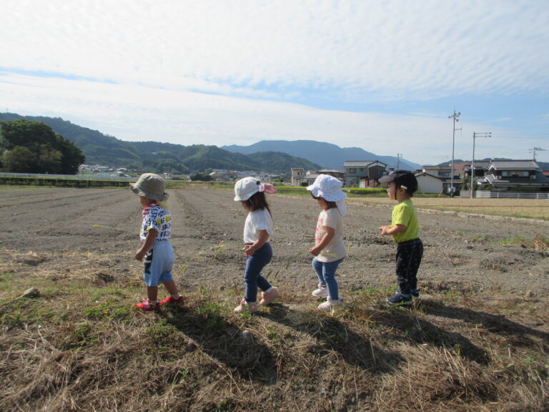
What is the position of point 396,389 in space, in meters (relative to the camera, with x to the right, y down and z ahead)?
(0.84, 1.27, 2.14)

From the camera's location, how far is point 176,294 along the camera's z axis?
2922 mm

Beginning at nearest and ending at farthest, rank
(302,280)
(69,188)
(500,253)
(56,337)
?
1. (56,337)
2. (302,280)
3. (500,253)
4. (69,188)

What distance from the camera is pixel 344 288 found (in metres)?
3.89

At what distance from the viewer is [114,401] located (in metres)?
2.01

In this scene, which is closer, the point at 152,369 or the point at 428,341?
the point at 152,369

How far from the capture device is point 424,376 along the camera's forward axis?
7.29 feet

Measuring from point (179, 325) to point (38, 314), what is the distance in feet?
3.96

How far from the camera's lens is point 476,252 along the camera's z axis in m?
5.88

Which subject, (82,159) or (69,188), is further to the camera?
(82,159)

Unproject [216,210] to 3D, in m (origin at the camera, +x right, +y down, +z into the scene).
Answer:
(-2.87, 0.23, 15.26)

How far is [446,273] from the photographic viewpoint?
14.7 ft

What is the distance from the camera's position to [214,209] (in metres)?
15.7

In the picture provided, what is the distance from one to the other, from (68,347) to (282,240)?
525 centimetres

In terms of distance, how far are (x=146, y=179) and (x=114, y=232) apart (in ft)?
19.5

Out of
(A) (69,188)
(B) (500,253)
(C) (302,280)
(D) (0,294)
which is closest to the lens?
(D) (0,294)

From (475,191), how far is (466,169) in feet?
39.7

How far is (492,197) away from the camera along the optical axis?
128 ft

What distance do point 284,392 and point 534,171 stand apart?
188 feet

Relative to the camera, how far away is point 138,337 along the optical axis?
2.43 m

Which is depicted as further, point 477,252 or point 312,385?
point 477,252

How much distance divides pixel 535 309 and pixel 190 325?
11.2 feet

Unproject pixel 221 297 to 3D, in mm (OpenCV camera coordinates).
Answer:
(-573, 980, 3326)
